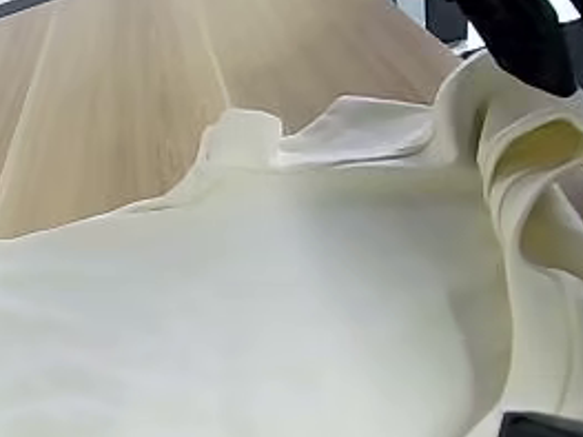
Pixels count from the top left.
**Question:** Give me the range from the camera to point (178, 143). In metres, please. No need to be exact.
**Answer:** Roughly 0.41 metres

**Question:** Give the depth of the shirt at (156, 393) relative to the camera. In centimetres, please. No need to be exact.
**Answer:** Roughly 23 centimetres

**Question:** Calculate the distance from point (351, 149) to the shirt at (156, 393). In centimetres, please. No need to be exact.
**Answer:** Roughly 17 centimetres

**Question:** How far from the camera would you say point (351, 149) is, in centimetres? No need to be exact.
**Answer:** Roughly 35 centimetres

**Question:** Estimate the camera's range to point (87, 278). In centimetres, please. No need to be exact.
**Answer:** Roughly 30 centimetres

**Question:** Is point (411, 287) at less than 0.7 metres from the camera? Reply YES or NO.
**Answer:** YES

